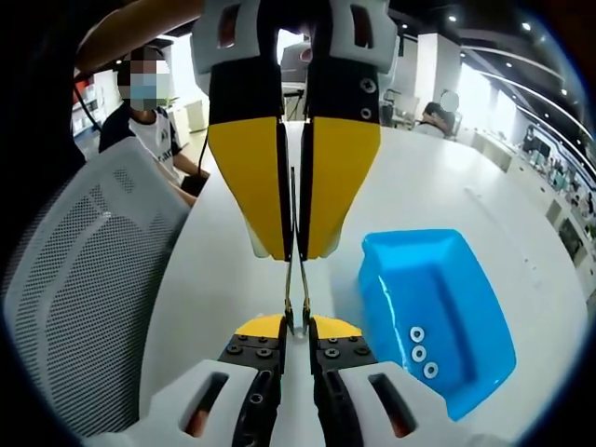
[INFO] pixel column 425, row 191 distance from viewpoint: 31.6 cm
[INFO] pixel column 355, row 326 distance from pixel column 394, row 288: 5.7 cm
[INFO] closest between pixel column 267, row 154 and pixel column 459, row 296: Pixel column 267, row 154
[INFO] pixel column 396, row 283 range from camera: 17.8 cm
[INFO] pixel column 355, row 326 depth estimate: 15.2 cm
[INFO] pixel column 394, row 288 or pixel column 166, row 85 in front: Pixel column 394, row 288
